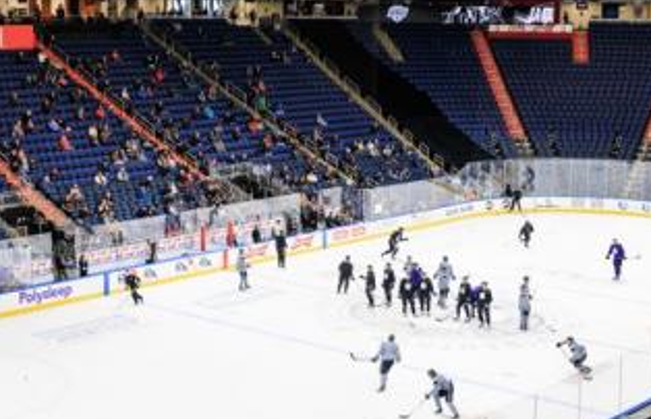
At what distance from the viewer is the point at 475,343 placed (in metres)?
25.0

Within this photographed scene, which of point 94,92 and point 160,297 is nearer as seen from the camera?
point 160,297

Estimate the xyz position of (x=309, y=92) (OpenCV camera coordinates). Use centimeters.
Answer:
(-60, -446, 4562)

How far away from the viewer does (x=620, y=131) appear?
152 feet

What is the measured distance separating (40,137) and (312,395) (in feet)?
55.3

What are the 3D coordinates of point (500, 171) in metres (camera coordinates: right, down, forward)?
(6.19, -1.37, 42.95)

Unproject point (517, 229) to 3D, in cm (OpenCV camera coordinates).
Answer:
(611, 62, 3876)

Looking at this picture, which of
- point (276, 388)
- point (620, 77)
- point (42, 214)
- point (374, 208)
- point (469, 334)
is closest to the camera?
point (276, 388)

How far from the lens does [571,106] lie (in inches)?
1910

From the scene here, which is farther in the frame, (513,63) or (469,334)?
(513,63)

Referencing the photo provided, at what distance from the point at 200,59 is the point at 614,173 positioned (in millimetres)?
15517

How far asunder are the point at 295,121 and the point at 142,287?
1417cm

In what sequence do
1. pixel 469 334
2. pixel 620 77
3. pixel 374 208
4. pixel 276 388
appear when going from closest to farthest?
pixel 276 388, pixel 469 334, pixel 374 208, pixel 620 77

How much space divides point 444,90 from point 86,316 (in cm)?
2528

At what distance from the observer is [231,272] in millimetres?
32477

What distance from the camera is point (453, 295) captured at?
96.4 ft

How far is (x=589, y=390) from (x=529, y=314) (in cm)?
598

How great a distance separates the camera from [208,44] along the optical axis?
4583 cm

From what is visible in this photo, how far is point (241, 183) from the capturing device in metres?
37.0

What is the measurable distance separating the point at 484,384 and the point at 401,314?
18.7 ft

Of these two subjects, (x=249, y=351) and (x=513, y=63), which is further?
(x=513, y=63)

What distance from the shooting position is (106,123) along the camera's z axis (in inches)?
1474

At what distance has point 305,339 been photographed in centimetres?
2529
